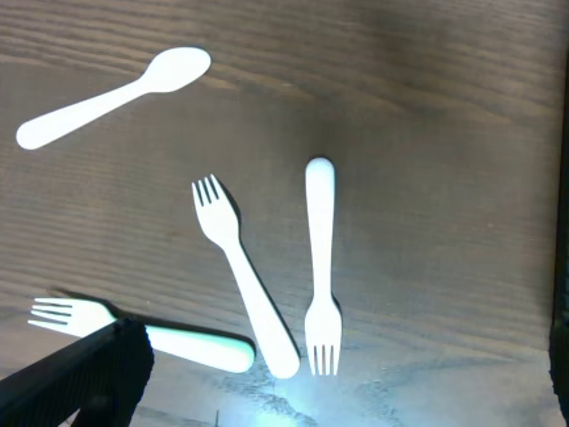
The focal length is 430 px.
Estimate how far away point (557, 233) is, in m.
0.328
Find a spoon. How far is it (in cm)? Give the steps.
Position in the image: (178, 66)
Opposite edges: (20, 145), (205, 53)
Span in pixels = √((205 - 20)² + (145 - 53)²) = 207 px
True span ≈ 16.0 cm
Distance = focal length · true span / span in pixels = 430 · 16.0 / 207 = 33.2 cm
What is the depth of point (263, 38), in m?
0.348
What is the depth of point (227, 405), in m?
0.305
